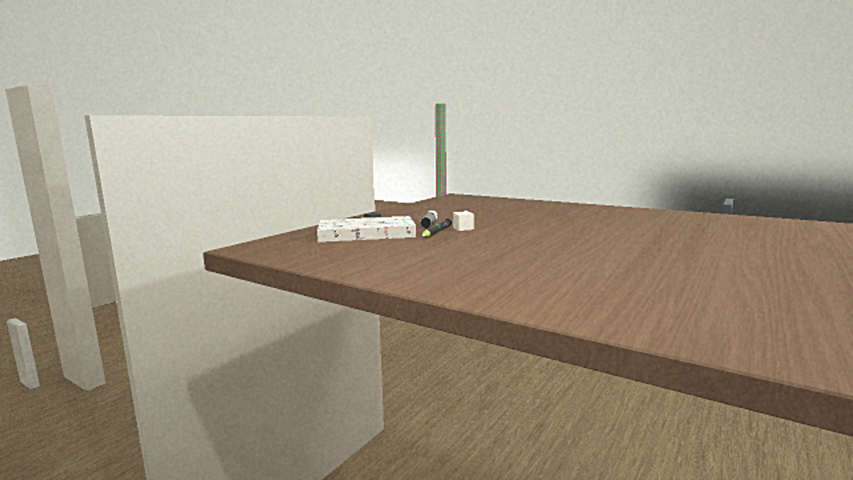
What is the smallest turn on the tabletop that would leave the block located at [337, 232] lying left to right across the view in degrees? 9 degrees
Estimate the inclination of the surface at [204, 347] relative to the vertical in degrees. 0 degrees
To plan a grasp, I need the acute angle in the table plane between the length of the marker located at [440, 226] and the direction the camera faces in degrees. 23 degrees
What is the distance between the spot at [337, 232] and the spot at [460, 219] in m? 0.214m
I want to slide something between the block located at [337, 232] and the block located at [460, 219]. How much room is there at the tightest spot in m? 0.076m
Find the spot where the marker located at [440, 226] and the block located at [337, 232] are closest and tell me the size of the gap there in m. 0.012m
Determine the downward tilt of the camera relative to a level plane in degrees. 13 degrees
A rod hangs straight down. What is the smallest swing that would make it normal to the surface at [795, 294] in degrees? 0 degrees
